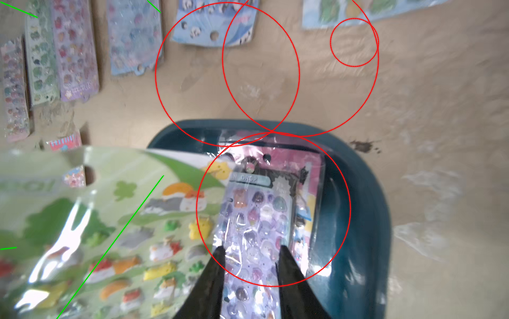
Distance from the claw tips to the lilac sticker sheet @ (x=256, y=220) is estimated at 3 inches.
